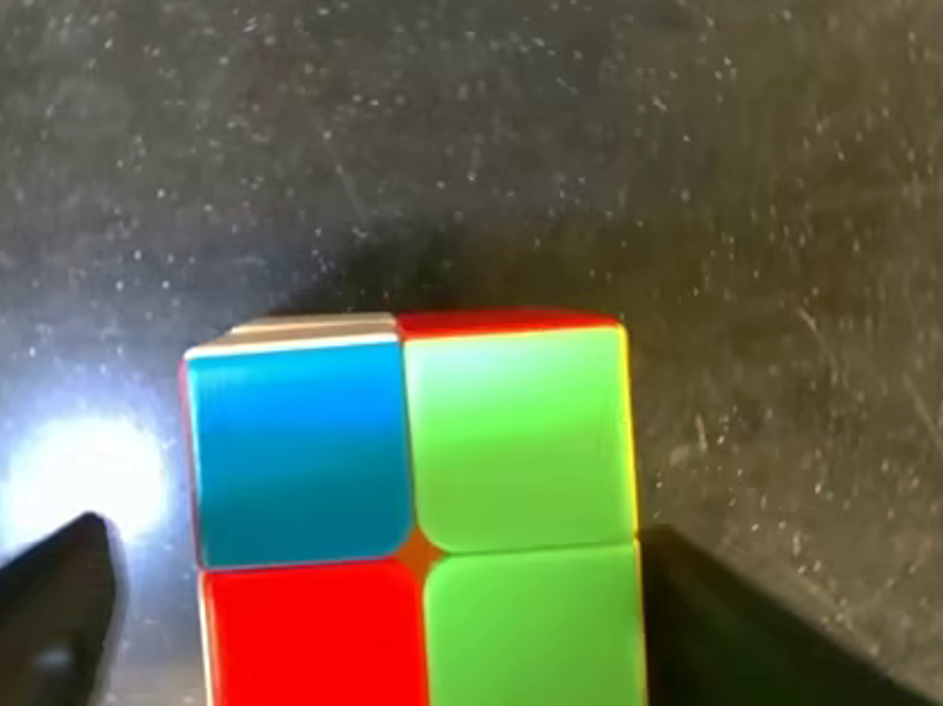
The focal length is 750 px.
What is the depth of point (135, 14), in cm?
13.0
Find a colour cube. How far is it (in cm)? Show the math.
Pixel: (415, 486)
Edges: (195, 517), (635, 506)
Size in the image = √((635 − 195)² + (517 − 506)²) = 440 px
Physical size ≈ 4.7 cm
Distance = focal length × physical size ÷ size in the image = 750 × 4.7 ÷ 440 = 8.0 cm
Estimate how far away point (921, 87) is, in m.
0.128
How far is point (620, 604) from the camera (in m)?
0.080
